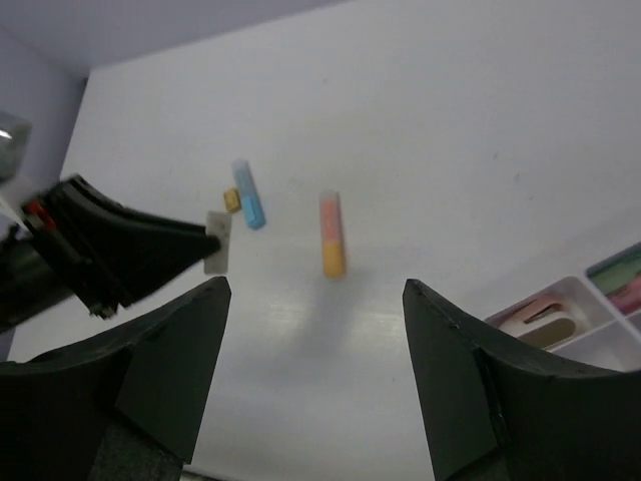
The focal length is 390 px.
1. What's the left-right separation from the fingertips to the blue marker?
left 0.100 m
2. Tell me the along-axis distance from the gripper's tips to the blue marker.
around 0.292 m
